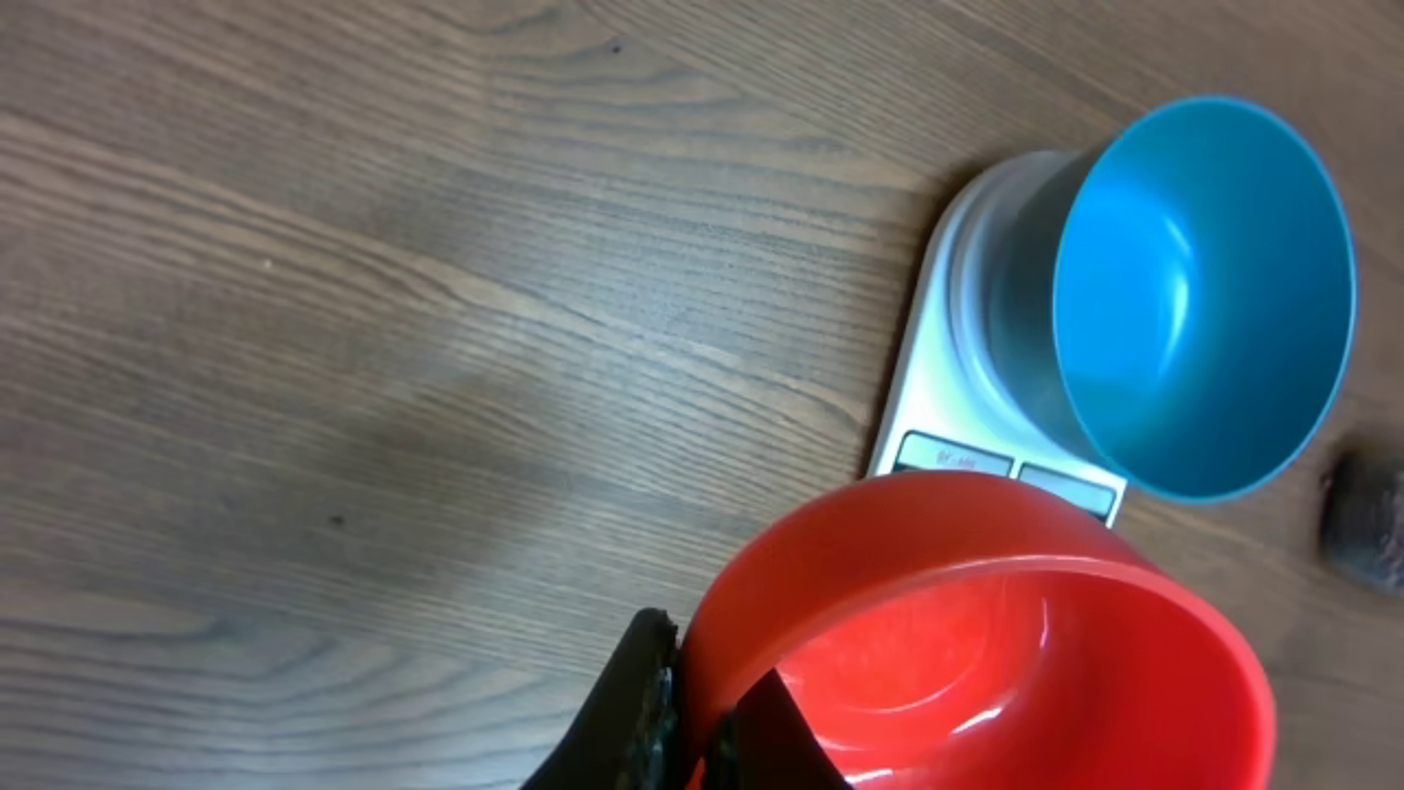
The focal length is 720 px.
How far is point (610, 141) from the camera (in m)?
0.316
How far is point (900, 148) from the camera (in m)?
0.361
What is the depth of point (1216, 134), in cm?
30.3
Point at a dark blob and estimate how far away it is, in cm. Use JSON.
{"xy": [1367, 523], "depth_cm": 43.8}
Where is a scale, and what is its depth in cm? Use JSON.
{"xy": [953, 330], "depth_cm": 34.6}
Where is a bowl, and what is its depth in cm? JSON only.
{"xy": [1196, 297], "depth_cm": 36.1}
